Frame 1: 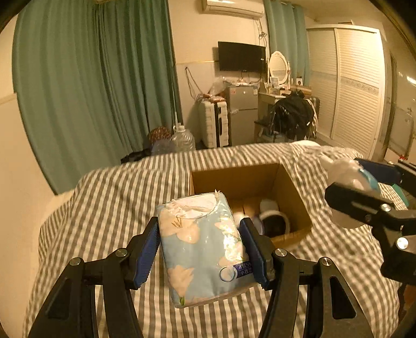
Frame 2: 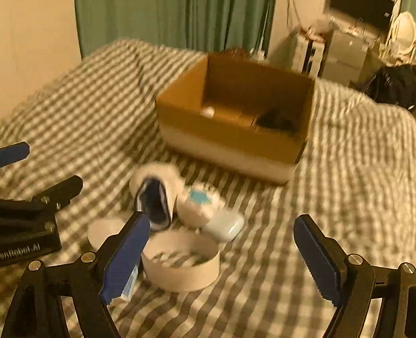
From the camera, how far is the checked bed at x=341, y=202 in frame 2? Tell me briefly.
About 0.256 metres from the camera.
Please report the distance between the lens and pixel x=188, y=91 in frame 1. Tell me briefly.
Roughly 2.068 metres.
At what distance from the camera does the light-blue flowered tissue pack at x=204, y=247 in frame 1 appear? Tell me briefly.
Roughly 0.089 metres.
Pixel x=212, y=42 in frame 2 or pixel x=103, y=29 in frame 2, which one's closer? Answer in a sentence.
That's pixel x=103, y=29 in frame 2.
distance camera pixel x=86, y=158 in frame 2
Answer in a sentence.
I'd say 0.292 metres.
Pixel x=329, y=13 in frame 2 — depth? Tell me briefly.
1.440 metres or so.
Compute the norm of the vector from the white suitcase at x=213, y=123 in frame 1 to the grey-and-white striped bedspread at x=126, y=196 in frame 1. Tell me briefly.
Just about 1.701 metres.
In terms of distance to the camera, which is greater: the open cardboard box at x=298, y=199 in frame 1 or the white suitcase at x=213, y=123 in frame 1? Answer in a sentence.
The white suitcase, it's more distant.
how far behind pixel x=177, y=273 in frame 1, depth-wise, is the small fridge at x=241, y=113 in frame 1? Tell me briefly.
Estimated 1.903 metres.
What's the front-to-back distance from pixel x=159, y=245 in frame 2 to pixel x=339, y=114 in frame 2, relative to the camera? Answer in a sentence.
It's 0.143 metres deeper.
